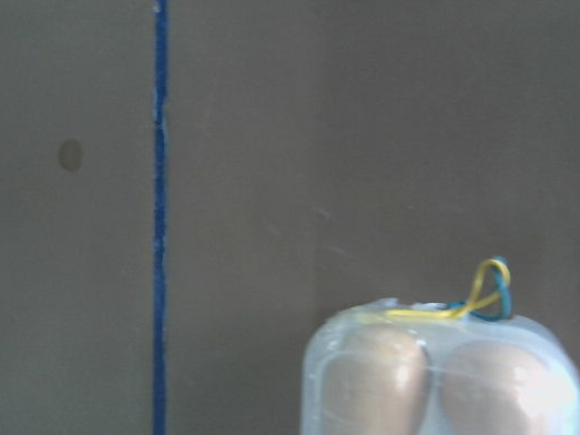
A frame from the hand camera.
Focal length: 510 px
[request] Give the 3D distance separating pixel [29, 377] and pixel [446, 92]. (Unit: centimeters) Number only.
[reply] 34
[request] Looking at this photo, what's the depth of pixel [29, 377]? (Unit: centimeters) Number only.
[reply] 37
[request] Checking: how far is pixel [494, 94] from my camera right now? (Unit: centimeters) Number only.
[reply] 23
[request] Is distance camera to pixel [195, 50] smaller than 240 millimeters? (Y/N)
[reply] N
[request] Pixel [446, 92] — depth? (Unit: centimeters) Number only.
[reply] 24
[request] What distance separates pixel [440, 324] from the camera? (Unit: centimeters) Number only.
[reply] 22
